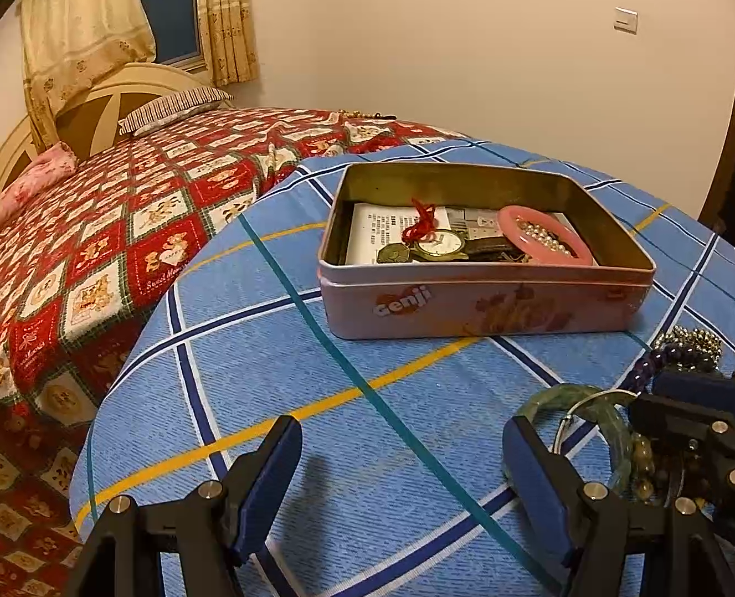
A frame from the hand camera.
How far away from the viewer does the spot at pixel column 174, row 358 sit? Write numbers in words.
seventeen centimetres
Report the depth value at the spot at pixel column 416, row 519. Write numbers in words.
eleven centimetres
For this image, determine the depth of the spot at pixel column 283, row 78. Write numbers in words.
one hundred ninety-nine centimetres
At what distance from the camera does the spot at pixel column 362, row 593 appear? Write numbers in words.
eight centimetres
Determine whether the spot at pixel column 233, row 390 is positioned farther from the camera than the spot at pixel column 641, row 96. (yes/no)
no
